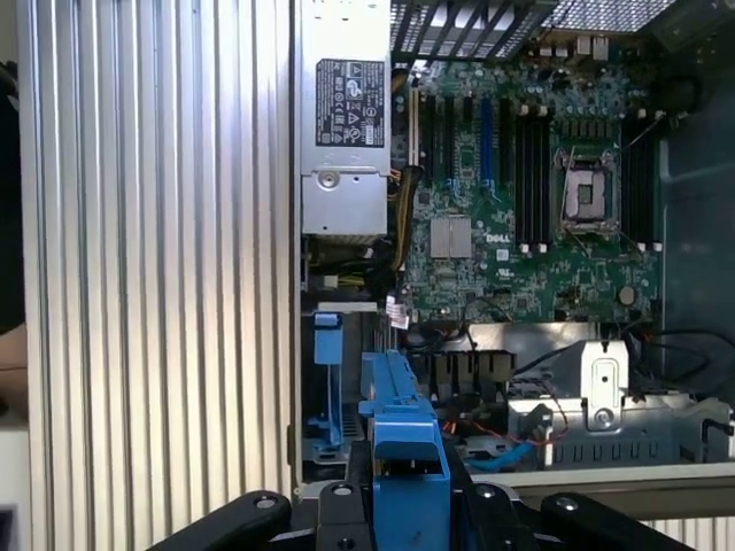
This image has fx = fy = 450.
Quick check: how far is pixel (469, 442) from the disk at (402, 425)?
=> Approximately 12.4 in.
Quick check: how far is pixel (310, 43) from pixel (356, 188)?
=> Approximately 4.4 in.
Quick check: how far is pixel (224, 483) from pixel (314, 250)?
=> Approximately 12.0 in.
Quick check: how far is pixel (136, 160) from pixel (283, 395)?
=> Approximately 11.9 in.
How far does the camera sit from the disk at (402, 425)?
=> That's 4.5 in.
